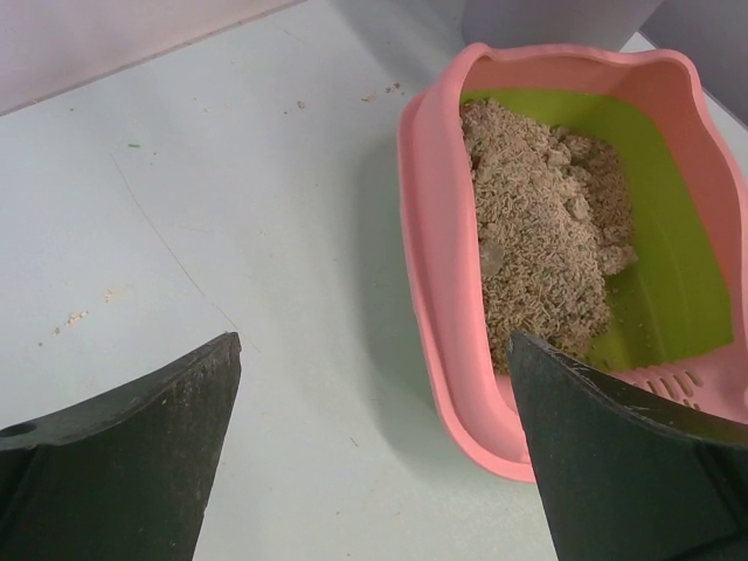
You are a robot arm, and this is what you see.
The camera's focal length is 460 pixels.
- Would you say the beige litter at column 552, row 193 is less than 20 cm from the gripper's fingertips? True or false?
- False
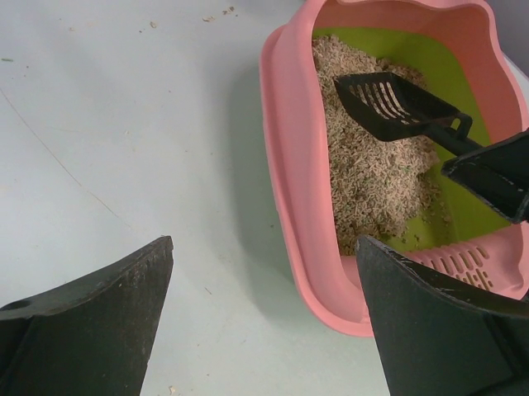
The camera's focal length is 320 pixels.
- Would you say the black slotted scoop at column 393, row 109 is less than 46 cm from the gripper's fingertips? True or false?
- True
